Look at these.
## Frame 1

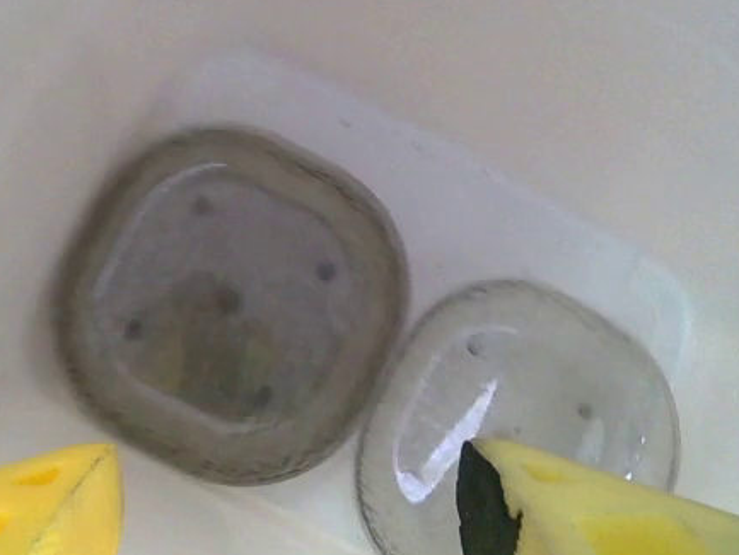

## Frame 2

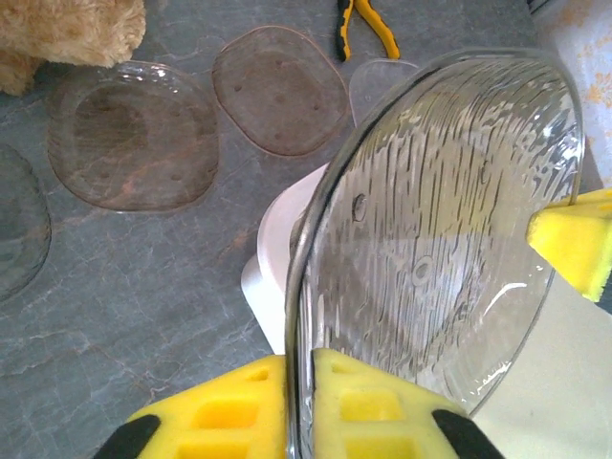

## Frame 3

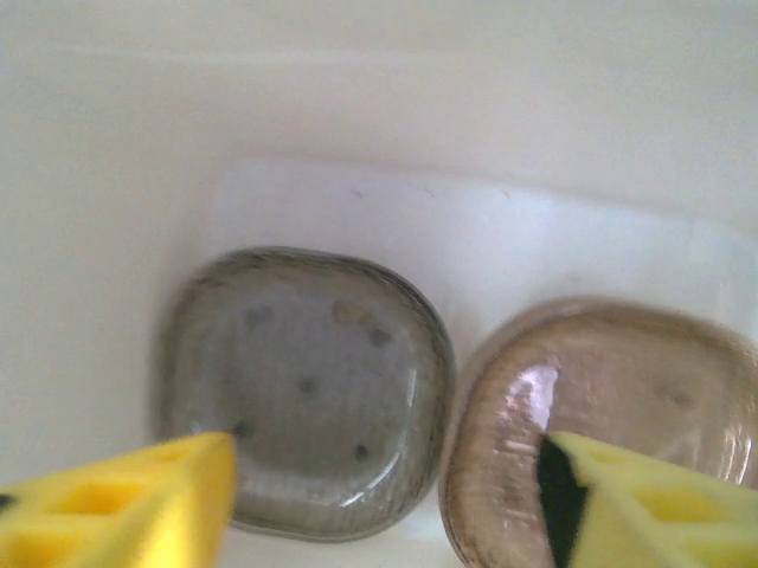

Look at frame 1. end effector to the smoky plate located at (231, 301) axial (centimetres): 19.1
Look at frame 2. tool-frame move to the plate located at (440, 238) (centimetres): right 5.0; up 0.8; forward 5.8
